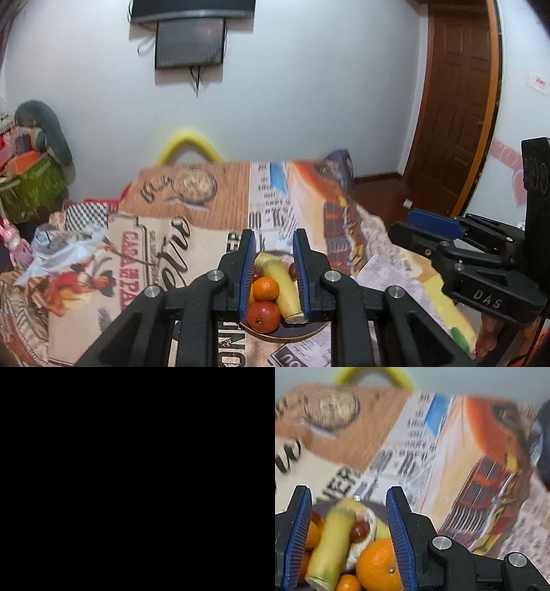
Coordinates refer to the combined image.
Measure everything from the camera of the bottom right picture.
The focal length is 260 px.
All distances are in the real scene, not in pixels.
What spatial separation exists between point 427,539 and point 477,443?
0.428 m

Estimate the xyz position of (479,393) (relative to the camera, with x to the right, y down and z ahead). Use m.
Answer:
(0.388, -0.445, 1.343)

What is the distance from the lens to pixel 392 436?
0.536 meters

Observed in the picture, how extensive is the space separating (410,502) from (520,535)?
18.5 centimetres

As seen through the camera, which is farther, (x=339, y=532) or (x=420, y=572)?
(x=339, y=532)

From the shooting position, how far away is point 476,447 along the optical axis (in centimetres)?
48.7

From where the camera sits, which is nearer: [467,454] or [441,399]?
[467,454]

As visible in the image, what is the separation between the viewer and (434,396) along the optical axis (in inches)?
24.16

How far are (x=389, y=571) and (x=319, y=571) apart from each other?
7.4 centimetres

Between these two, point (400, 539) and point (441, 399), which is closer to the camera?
point (400, 539)

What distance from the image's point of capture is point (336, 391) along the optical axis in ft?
2.003

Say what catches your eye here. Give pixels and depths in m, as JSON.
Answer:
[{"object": "small tangerine", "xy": [348, 587], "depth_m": 0.266}, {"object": "printed newspaper-pattern cloth", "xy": [458, 456], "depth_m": 0.476}, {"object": "banana", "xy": [332, 550], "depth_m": 0.275}]

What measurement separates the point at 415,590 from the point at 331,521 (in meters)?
0.246

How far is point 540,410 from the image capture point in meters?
1.301

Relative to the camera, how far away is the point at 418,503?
41.0 centimetres

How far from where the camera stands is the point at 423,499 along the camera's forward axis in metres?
0.415

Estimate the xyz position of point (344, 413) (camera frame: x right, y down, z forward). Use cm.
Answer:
(-15.6, -15.2, 56.9)

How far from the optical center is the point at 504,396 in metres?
1.342
